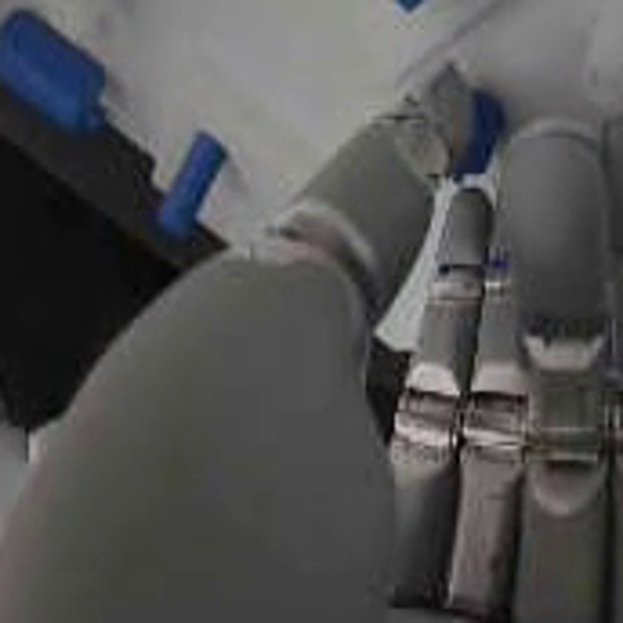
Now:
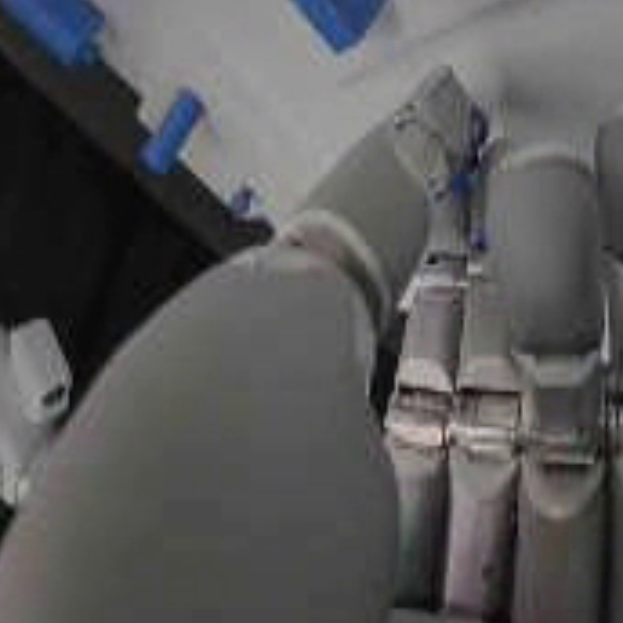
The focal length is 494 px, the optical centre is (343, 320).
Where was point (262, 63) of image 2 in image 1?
[291, 79]
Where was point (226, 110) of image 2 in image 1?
[249, 147]
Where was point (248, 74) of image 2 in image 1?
[274, 98]
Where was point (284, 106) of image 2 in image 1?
[320, 131]
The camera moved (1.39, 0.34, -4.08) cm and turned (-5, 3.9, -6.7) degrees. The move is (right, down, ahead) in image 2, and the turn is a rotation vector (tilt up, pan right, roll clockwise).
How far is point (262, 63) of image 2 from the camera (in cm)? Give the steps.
Match in image 1: (291, 79)
Lens distortion: too large to triangulate
Estimated depth ≈ 19.9 cm
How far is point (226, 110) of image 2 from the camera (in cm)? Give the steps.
Match in image 1: (249, 147)
Lens distortion: too large to triangulate
Estimated depth ≈ 23.5 cm
